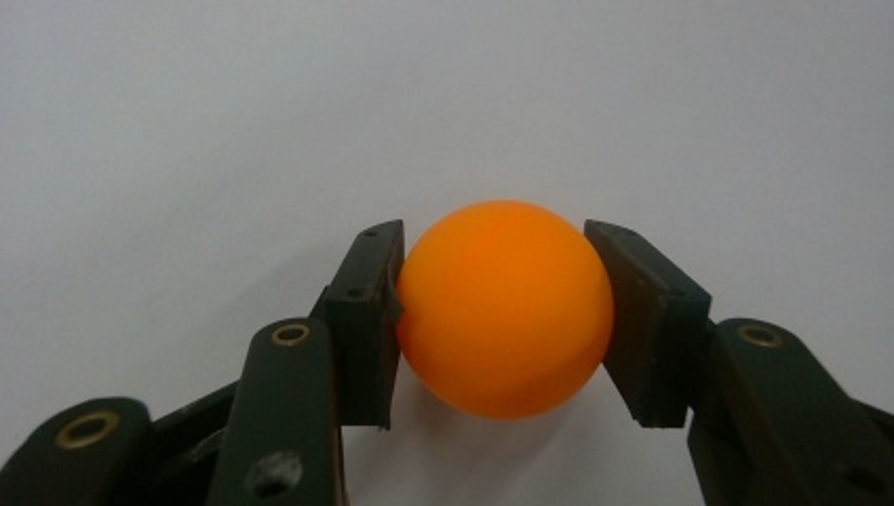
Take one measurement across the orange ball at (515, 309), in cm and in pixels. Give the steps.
Physical size ~ 3.9 cm
Endpoints: (405, 309), (612, 309)
Size in pixels = 612 - 405 = 207 px
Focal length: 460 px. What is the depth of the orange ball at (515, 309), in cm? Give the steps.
Depth = focal length * physical size / size in pixels = 460 * 3.9 / 207 = 8.7 cm
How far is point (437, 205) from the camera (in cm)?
13.5
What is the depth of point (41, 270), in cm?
11.9
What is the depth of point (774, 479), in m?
0.053
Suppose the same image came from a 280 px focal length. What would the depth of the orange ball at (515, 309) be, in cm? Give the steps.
Depth = focal length * physical size / size in pixels = 280 * 3.9 / 207 = 5.3 cm
